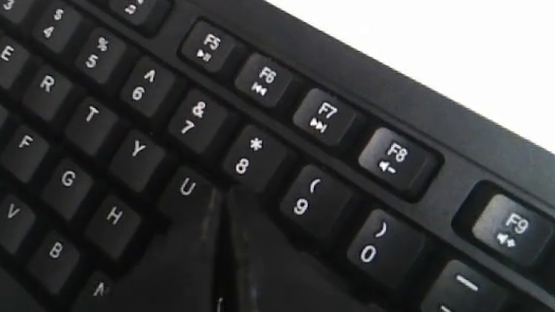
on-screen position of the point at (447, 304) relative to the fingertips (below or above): Below
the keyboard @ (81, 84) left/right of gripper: Left
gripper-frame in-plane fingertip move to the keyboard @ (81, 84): Left 4.2cm, then up 2.4cm
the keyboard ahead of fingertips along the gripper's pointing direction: 5.3cm
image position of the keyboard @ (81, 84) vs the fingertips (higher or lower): Higher
